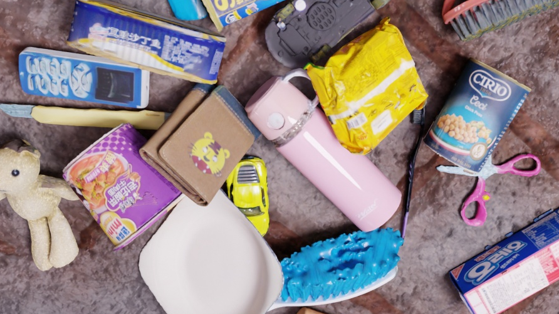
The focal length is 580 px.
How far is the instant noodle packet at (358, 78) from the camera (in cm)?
60.6
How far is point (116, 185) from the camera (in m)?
0.551
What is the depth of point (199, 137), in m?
0.580
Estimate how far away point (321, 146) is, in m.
0.602
